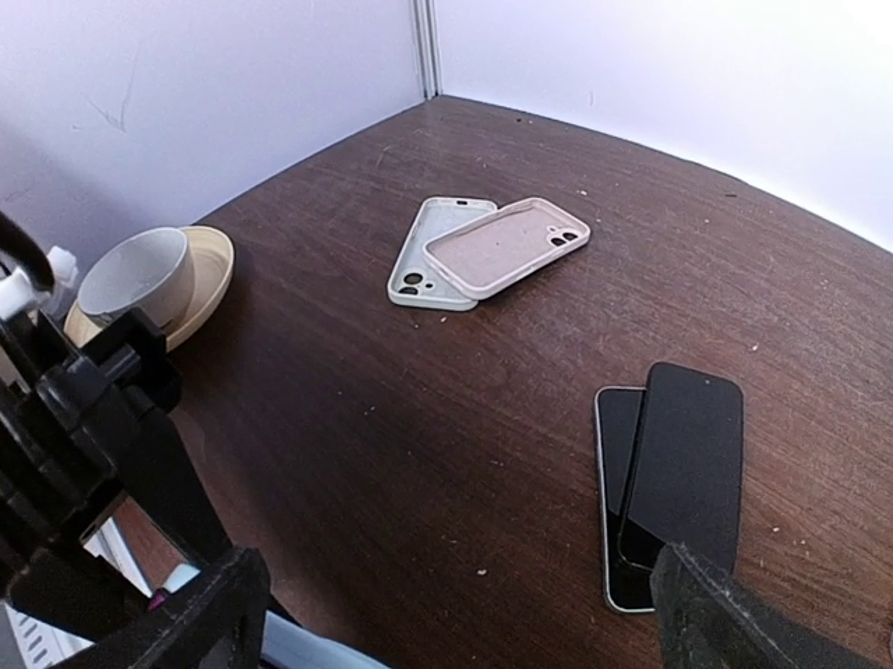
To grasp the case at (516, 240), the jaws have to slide right.
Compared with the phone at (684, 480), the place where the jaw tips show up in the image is lower.
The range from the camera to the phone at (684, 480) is 24.3 cm.
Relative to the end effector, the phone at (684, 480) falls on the right.
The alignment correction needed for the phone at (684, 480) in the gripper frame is 13.2 cm right and 9.0 cm down.
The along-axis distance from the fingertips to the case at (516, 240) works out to 34.6 cm.
